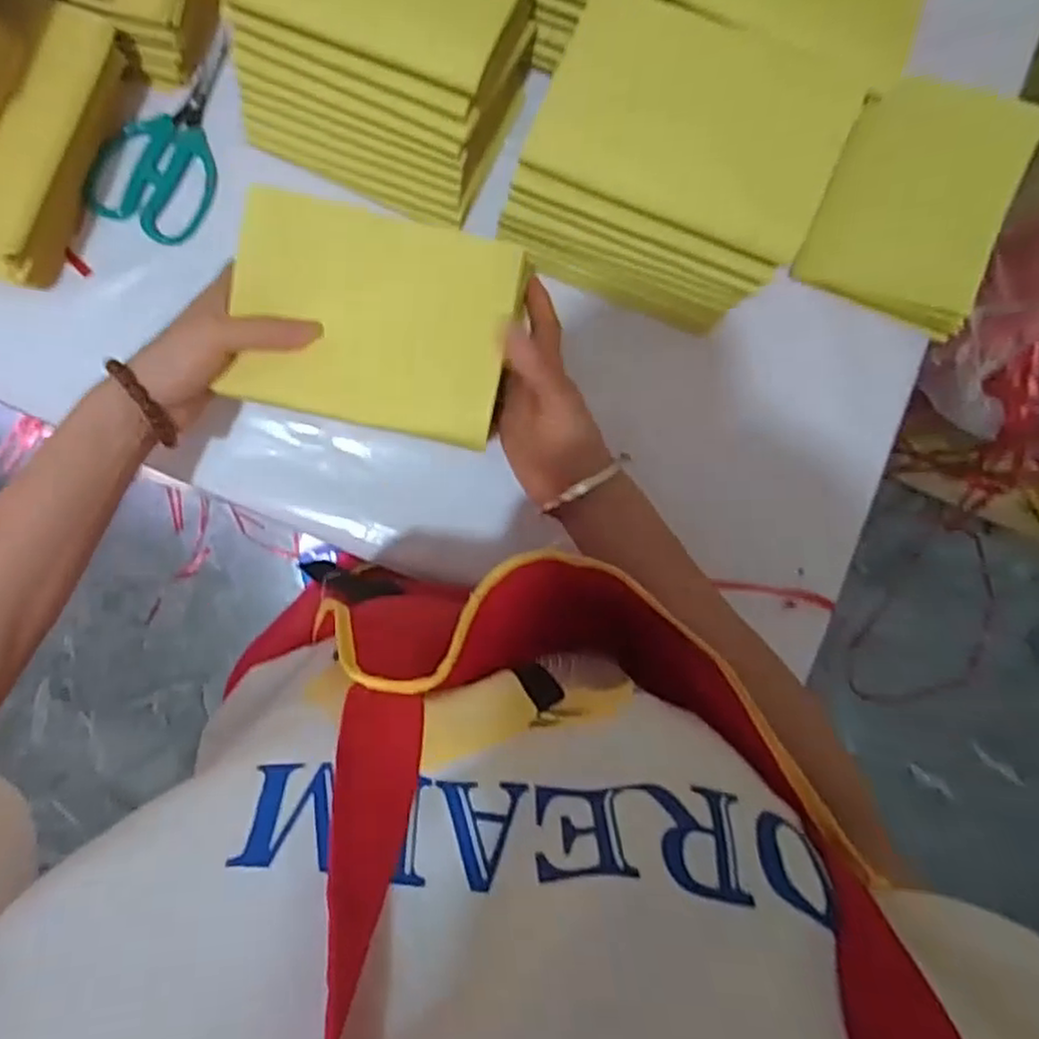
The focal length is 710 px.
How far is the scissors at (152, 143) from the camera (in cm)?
49.8
